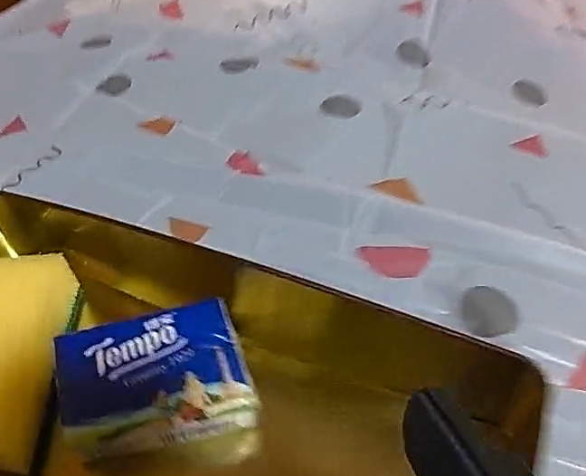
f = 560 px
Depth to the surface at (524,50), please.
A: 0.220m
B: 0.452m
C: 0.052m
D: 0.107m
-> B
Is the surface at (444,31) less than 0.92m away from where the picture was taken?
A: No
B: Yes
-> B
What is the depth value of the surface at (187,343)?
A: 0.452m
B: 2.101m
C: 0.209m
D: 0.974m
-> C
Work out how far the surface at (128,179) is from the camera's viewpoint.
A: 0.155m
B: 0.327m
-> B
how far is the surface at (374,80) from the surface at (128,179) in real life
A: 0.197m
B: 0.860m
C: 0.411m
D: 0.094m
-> A
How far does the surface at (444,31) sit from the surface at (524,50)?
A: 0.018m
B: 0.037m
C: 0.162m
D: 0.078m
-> D
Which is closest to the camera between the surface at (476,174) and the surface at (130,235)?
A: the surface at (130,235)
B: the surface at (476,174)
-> A
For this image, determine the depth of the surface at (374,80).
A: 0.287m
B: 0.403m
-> B
